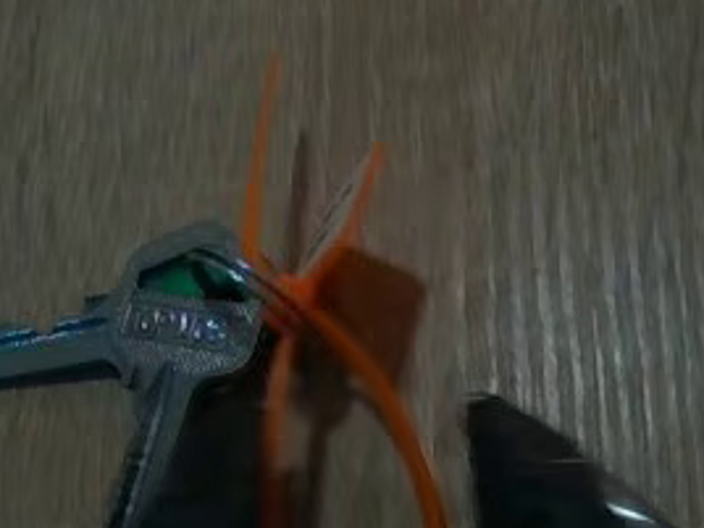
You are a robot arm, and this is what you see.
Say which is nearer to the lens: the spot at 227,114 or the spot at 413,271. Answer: the spot at 413,271
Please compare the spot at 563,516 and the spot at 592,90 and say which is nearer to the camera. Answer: the spot at 563,516
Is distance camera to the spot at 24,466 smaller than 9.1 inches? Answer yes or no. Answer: yes
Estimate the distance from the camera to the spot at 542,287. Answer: ~4.8 inches
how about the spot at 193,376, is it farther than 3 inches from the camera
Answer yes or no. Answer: yes
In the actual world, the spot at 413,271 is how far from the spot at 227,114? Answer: ~1.5 inches
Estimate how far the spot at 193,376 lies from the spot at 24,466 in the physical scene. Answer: ~1.1 inches
